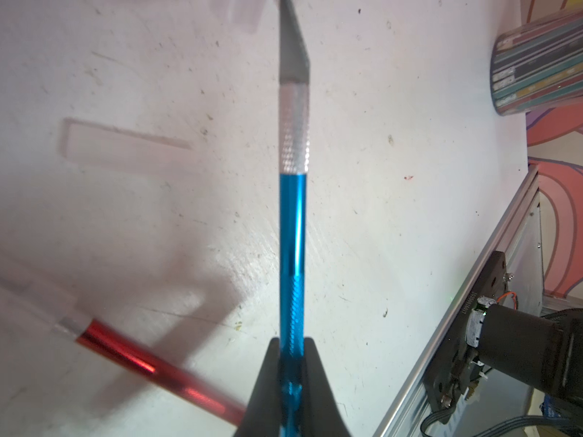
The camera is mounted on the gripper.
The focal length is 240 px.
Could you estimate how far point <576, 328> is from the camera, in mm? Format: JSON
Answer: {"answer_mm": 212}
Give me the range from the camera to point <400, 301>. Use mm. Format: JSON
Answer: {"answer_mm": 199}
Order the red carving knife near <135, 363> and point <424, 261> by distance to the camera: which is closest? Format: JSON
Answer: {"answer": "red carving knife near <135, 363>"}
